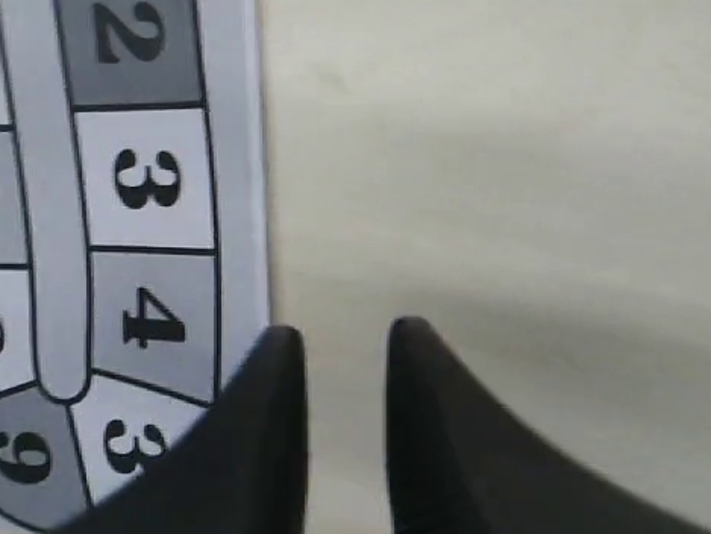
What depth does the camera see the spot at pixel (x=190, y=507) at? Report lengths in inches. Roughly is fine. Say it as you would aloud. Answer: Three inches
What depth would a depth sensor at the camera report for the spot at pixel (x=391, y=319)? Report lengths in inches. Roughly is fine. Say it as you would aloud. Answer: Nine inches
Between the spot at pixel (x=344, y=46) and the spot at pixel (x=31, y=354), what's the distance? Report lengths in inches. Roughly is fine. Say it as you would aloud. Answer: Six inches
Does the camera see the spot at pixel (x=31, y=354) at a greater distance than the spot at pixel (x=687, y=43)? Answer: Yes
If I drew a straight line from the spot at pixel (x=669, y=407) to the spot at pixel (x=181, y=85), how long would it be? Report lengths in inches. Roughly is fine. Say it as you would aloud. Answer: Seven inches
Can you tell how far the spot at pixel (x=181, y=85) is from the camera? Report lengths in inches. Roughly is fine. Say it as you would aloud. Answer: Nine inches
How far does the camera sit from the spot at pixel (x=669, y=407)? Report lengths in inches. Roughly is fine. Say it as you would aloud. Answer: Nine inches
what depth is the spot at pixel (x=344, y=46) at
Report lengths in inches. Roughly is fine. Say it as you would aloud. Answer: Eight inches
